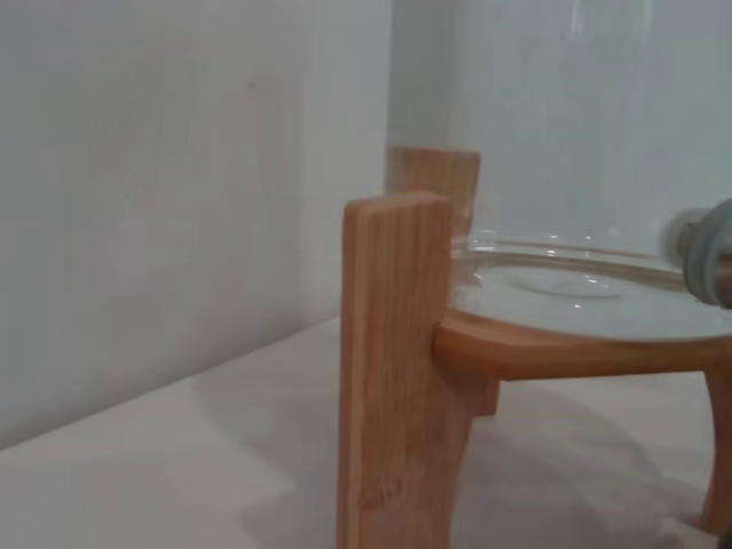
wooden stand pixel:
column 395, row 366
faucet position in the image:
column 708, row 255
